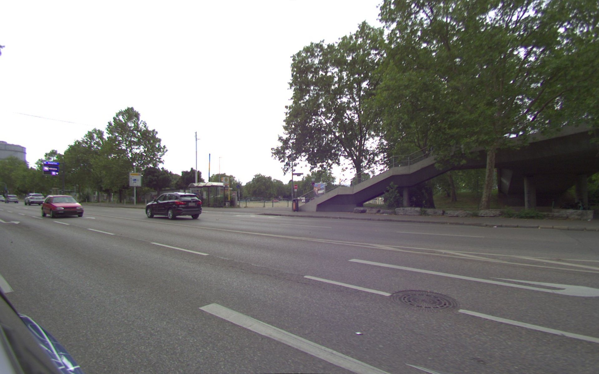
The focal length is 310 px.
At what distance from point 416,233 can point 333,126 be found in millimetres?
21221

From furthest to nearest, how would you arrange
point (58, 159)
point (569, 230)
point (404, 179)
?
point (58, 159), point (404, 179), point (569, 230)

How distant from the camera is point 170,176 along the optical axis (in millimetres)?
44266

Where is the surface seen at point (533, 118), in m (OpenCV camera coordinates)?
(13.18, -3.62, 17.15)

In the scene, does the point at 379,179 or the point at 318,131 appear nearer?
the point at 379,179

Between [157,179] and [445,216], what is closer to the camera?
[445,216]

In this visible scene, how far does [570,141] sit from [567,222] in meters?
6.42

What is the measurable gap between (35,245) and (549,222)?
67.3 feet

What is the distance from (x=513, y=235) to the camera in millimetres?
11133

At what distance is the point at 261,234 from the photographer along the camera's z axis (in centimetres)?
1074

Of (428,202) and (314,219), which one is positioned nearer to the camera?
(314,219)

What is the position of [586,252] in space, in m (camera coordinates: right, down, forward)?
(6.71, 1.49, 7.17)

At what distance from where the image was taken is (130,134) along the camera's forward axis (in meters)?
46.3

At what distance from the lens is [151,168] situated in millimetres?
43951

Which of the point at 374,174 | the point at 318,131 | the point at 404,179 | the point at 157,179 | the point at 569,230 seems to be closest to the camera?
the point at 569,230

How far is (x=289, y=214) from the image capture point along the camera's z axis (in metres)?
23.3

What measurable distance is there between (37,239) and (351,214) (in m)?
17.3

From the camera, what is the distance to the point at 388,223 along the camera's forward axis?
16.1m

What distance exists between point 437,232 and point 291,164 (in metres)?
21.8

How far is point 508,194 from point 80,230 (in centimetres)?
5334

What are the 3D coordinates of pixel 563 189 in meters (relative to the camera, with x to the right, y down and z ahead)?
(34.73, 0.50, 40.29)

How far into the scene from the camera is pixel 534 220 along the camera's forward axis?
1584 centimetres

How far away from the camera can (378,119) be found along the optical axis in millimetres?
19895
